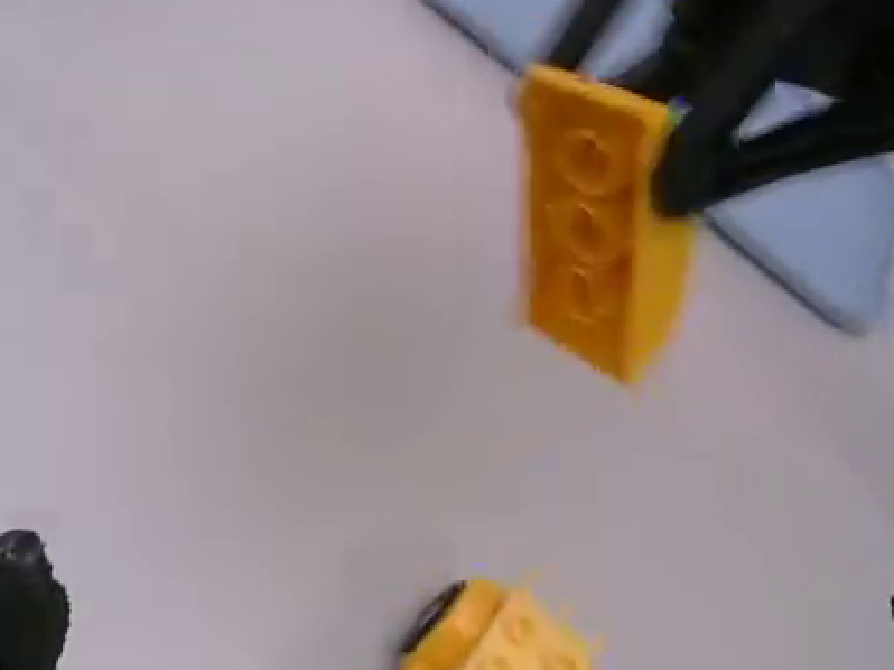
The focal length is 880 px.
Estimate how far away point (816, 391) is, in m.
0.492
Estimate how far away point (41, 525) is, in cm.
25.6
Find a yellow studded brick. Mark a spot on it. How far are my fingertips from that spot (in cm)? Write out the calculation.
Where the fingertips would meet: pixel (476, 583), depth ~ 9.5 cm
Yellow studded brick: pixel (592, 225), depth ~ 17.7 cm
Forward = object depth - fingertip depth = 17.7 - 9.5 = 8.2 cm
Right of the fingertips ~ 2.4 cm
Down from the fingertips ~ -4.3 cm
Total distance = sqrt(forward**2 + right**2 + down**2) = sqrt(8.2**2 + 2.4**2 + (-4.3)**2) = 9.6 cm
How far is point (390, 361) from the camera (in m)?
0.361
